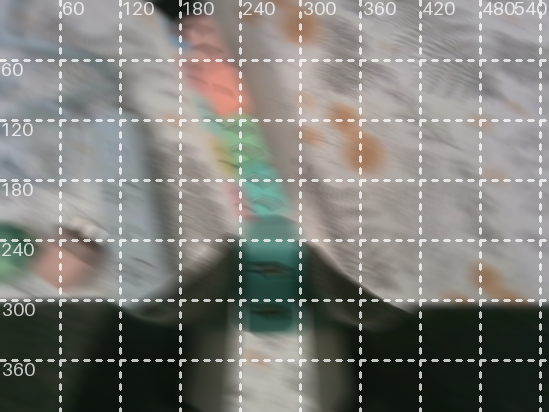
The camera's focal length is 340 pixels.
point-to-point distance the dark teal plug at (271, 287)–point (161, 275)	18.8 centimeters
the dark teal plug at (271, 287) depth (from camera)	13.6 centimeters
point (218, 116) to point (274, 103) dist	9.6 centimeters
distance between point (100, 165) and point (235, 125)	13.3 centimeters
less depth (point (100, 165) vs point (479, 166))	point (100, 165)
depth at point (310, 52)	34.7 centimeters
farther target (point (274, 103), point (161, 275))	point (274, 103)
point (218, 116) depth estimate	26.1 centimeters
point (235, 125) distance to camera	25.8 centimeters
